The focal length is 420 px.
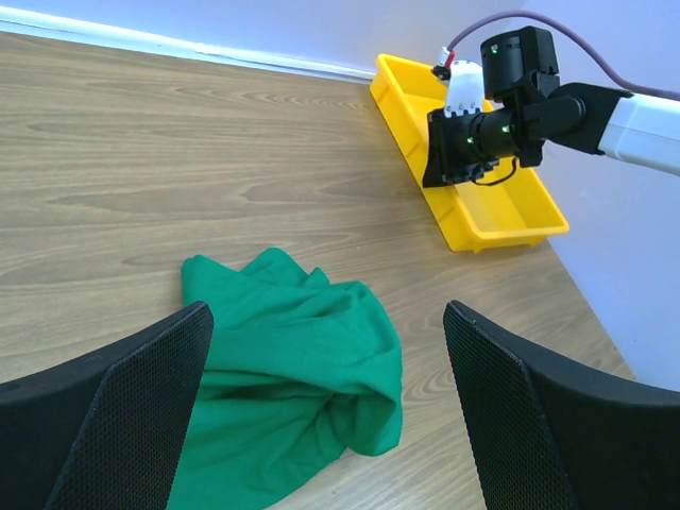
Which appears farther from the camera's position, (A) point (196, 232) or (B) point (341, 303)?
(A) point (196, 232)

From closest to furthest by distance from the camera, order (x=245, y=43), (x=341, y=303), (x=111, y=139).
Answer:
(x=341, y=303) < (x=111, y=139) < (x=245, y=43)

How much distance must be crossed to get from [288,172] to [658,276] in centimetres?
60.7

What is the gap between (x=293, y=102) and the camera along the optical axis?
0.624m

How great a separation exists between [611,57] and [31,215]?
0.848 m

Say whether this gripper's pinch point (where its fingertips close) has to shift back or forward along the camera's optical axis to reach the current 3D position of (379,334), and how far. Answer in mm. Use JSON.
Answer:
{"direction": "forward", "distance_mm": 187}

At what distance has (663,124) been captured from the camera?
13.67 inches

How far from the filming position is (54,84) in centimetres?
44.9

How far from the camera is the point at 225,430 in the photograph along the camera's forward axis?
0.981 ft

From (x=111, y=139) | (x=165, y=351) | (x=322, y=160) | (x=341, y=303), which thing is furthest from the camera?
(x=322, y=160)

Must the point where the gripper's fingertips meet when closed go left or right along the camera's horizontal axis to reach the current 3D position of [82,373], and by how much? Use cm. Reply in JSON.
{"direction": "left", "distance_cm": 4.8}

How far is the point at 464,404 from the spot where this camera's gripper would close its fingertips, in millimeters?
56

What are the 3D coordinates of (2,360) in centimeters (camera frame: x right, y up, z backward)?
(-25.5, -7.5, -30.8)

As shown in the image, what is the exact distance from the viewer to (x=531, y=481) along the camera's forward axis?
0.083m

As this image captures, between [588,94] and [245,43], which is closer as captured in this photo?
[588,94]

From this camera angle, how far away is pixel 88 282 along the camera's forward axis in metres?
0.364

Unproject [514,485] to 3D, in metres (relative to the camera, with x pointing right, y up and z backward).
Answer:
(0.038, -0.050, -0.091)

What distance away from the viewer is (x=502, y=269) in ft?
2.143

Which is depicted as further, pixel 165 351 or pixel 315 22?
pixel 315 22

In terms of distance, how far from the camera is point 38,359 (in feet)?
1.045

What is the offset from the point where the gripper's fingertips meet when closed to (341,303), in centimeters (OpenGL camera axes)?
(0.4, -1.9, -20.1)

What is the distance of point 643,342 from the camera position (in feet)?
2.255

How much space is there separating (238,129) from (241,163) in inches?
2.36

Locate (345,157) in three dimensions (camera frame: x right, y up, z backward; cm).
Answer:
(0.4, 15.3, -61.5)

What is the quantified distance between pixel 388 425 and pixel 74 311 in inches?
10.79

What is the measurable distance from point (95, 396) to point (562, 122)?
436mm

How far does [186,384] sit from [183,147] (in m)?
0.422
